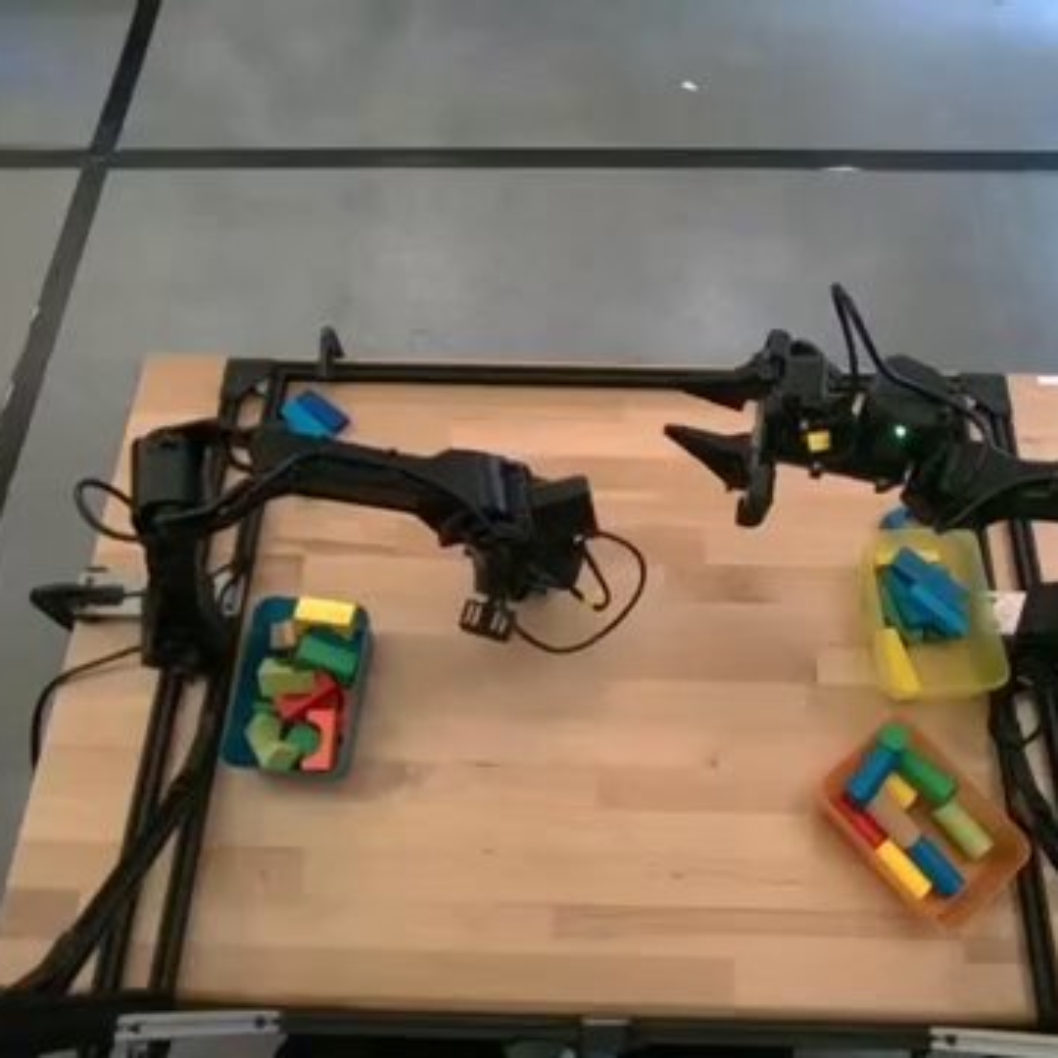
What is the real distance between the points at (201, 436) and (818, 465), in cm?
51.1
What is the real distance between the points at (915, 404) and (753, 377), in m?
0.149
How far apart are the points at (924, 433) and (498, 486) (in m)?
0.361
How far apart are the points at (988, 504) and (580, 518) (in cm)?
35.6
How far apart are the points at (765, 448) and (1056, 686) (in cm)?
42.5
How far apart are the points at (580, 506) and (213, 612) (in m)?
0.377
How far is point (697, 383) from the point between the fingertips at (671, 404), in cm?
3.2
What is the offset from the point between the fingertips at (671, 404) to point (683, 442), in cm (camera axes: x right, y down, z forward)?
0.9, 3.5, -1.1
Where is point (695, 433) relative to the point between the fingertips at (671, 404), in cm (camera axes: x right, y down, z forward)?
1.8, 2.8, -2.3
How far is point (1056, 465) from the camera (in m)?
0.755
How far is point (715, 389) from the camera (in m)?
0.839
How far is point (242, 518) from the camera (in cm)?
72.7
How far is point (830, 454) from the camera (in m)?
0.800
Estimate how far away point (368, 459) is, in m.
0.767
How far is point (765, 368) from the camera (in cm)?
82.6
